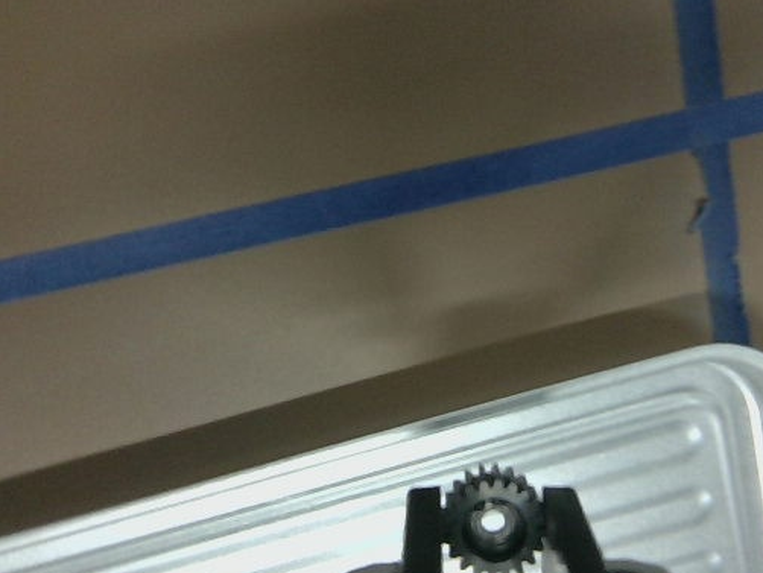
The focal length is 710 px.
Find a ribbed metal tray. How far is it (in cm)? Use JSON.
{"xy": [687, 450], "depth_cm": 19.2}
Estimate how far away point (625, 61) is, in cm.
17.2
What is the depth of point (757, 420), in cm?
19.1
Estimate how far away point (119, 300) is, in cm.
17.2
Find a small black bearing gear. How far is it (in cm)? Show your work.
Pixel: (494, 516)
Edge pixels: (446, 522), (543, 522)
Size in the image = 543 - 446 = 97 px
Physical size ~ 1.9 cm
Depth = focal length * physical size / size in the image = 710 * 1.9 / 97 = 13.9 cm
